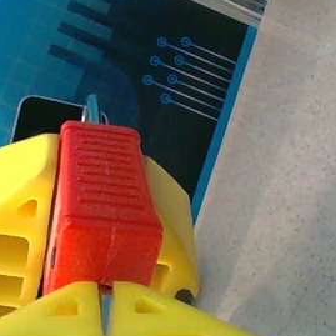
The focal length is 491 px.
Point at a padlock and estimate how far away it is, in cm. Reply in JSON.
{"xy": [100, 201], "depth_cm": 9.9}
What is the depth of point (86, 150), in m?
0.12
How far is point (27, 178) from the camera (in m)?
0.12
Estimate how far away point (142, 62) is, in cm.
82.9
